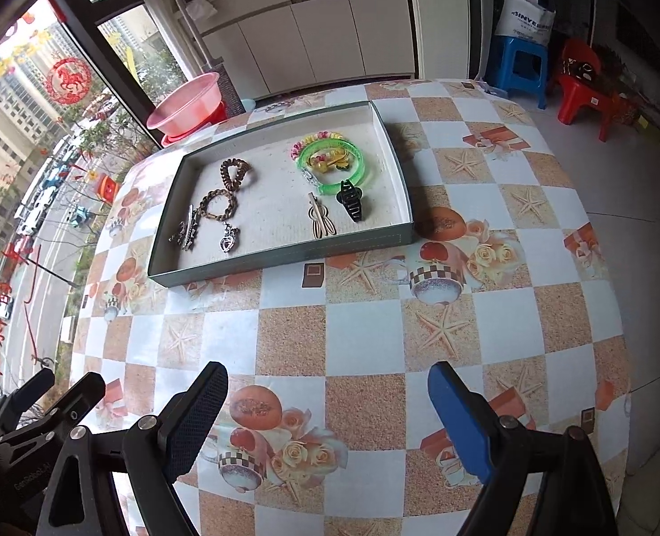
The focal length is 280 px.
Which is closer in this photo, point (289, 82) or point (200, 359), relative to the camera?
point (200, 359)

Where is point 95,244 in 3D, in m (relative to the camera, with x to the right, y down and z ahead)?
(-0.936, -0.118, 0.801)

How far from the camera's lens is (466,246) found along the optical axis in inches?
9.51

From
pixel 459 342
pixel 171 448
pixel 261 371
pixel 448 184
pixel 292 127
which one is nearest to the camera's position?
pixel 171 448

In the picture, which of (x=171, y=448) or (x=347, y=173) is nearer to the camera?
(x=171, y=448)

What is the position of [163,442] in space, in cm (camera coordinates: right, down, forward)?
(-4.9, 5.0, 5.7)

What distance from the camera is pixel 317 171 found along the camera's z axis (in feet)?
1.032

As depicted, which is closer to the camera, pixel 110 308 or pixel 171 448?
pixel 171 448

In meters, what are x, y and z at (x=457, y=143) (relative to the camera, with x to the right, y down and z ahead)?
(0.163, -0.163, 0.302)

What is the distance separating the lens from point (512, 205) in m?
0.249

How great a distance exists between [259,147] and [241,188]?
82 millimetres

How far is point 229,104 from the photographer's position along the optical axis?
126.1 cm

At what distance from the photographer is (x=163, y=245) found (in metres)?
0.303

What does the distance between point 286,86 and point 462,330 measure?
5.554 feet

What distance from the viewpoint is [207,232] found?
31.6 cm

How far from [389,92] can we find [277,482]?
1.714 ft

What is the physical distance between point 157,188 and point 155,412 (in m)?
0.365

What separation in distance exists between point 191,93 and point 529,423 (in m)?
1.594

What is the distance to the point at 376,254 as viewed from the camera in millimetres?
259

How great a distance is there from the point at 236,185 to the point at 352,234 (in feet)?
0.597

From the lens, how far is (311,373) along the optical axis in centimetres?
22.2

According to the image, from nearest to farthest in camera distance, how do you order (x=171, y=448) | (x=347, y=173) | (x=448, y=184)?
(x=171, y=448) → (x=448, y=184) → (x=347, y=173)

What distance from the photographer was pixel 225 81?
1.163 metres
